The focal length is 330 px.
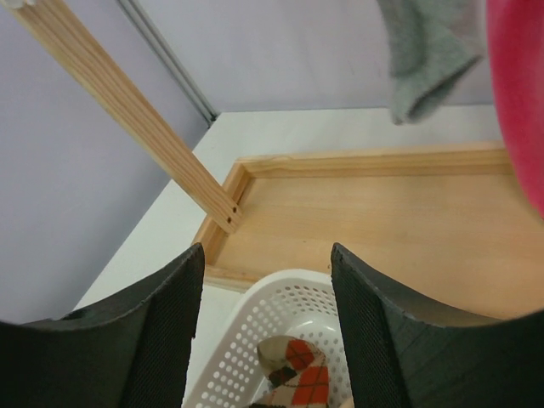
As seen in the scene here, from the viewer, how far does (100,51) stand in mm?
377

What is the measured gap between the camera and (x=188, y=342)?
0.119 meters

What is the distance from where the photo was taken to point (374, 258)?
1.419 feet

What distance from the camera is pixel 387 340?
0.077 metres

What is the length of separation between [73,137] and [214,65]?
13.55 inches

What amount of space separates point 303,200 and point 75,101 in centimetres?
51.4

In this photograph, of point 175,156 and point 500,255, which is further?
point 175,156

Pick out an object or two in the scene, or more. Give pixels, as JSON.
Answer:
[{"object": "grey sock", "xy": [424, 59]}]

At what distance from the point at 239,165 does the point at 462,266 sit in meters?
0.391

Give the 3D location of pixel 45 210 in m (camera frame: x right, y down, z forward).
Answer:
(-0.451, 0.011, 0.659)

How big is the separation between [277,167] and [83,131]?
43.1cm

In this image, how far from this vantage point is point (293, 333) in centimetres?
42.0

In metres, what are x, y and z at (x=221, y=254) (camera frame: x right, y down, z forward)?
(-0.082, 0.084, 0.559)

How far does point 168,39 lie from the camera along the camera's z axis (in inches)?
30.43

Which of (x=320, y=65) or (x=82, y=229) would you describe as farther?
(x=82, y=229)

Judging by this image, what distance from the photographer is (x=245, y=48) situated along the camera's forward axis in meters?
0.686

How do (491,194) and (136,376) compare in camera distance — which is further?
(491,194)

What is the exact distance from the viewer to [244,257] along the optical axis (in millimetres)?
533
